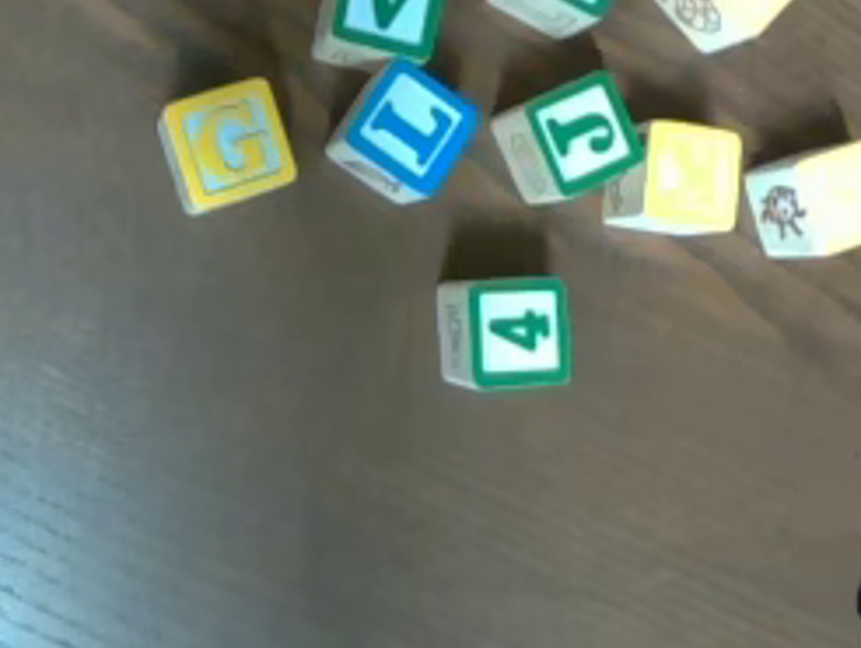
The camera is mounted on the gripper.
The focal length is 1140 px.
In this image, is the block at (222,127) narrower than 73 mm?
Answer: yep
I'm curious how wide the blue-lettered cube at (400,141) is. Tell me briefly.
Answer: I'd estimate 34 mm.
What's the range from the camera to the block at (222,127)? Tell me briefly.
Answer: Approximately 311 mm.
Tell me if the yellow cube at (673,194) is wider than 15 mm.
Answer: yep
